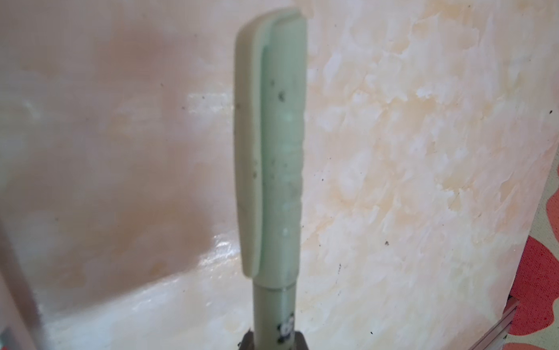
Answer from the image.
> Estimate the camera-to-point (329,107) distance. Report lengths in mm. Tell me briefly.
Depth: 133 millimeters.
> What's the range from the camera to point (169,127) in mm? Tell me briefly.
Maybe 95 millimeters.
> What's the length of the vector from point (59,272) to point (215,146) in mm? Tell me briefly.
About 66 millimeters.
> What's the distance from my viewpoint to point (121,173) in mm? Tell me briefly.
89 millimeters from the camera.
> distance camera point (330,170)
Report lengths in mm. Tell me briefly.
143 millimeters from the camera.
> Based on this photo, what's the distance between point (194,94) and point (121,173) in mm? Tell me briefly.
Around 36 millimeters.
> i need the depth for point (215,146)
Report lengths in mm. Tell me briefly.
Looks like 105 millimeters.
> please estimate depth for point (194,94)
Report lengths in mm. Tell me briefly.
Point (194,94) sits about 97 millimeters away.
